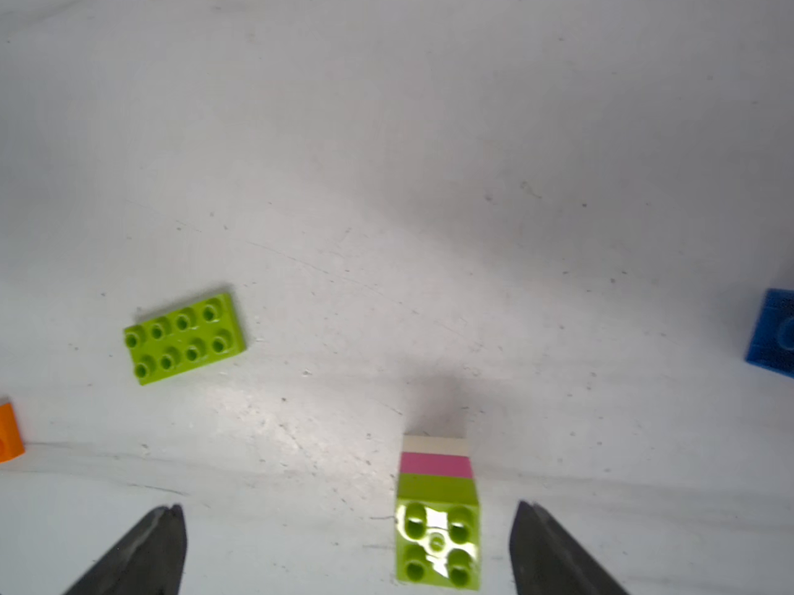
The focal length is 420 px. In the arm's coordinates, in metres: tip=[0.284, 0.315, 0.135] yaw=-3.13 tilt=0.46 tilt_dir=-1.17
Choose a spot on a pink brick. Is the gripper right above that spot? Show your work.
Pink brick: pixel (423, 464)
Going straight down, the gripper lands at: (396, 389)
Error right in the picture: about 0.015 m
Error up in the picture: about -0.022 m
Picture right, in the arm's axes = (cos(yaw), sin(yaw)) = (cos(-3.13), sin(-3.13)) = (-1.000, -0.012)
Picture up, in the arm's axes = (-sin(yaw), cos(yaw)) = (0.012, -1.000)
Move = error right * picture right + error up * picture up = 0.015 * (-1.000, -0.012) + (-0.022) * (0.012, -1.000) = (-0.015, 0.022) m
New position = tip + move = (0.284, 0.315) + (-0.015, 0.022) = (0.269, 0.337) m
Distance to move = sqrt((-0.015)^2 + 0.022^2) = 0.027 m
Lined up (within 0.02 m)? 0.027 >= 0.02, so no
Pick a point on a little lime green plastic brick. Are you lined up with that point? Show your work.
Little lime green plastic brick: pixel (193, 337)
Going straight down, the gripper lands at: (396, 389)
Error right in the picture: about -0.108 m
Error up in the picture: about 0.022 m
Picture right, in the arm's axes = (cos(yaw), sin(yaw)) = (cos(-3.13), sin(-3.13)) = (-1.000, -0.012)
Picture up, in the arm's axes = (-sin(yaw), cos(yaw)) = (0.012, -1.000)
Move = error right * picture right + error up * picture up = -0.108 * (-1.000, -0.012) + 0.022 * (0.012, -1.000) = (0.108, -0.021) m
New position = tip + move = (0.284, 0.315) + (0.108, -0.021) = (0.392, 0.294) m
Distance to move = sqrt(0.108^2 + (-0.021)^2) = 0.110 m
Lined up (within 0.02 m)? 0.110 >= 0.02, so no
